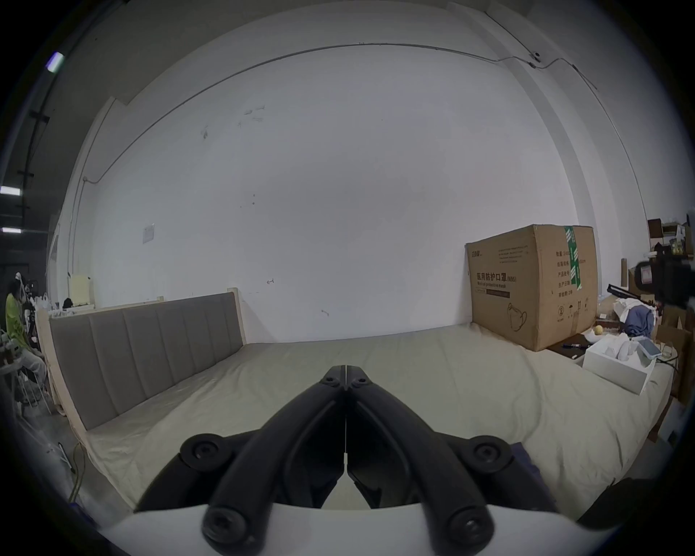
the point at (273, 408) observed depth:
510 millimeters
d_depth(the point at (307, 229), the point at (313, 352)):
211 millimeters
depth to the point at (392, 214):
1180 millimeters
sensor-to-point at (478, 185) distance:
1112 millimeters
